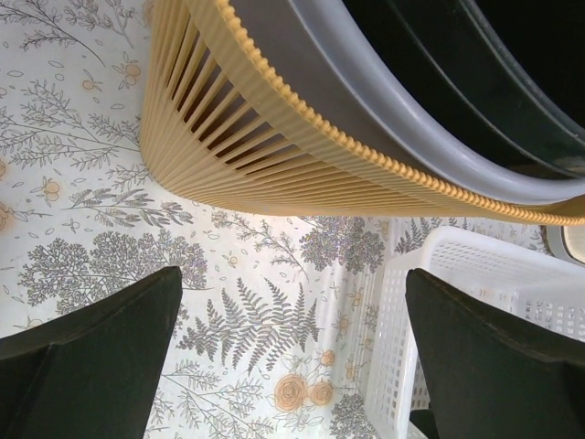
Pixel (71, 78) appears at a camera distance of 34.8 cm.
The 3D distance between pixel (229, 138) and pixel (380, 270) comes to 36.8 cm.
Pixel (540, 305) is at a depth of 56.9 cm.
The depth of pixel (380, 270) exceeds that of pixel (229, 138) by 32.8 cm.
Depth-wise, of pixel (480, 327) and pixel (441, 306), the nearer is pixel (480, 327).
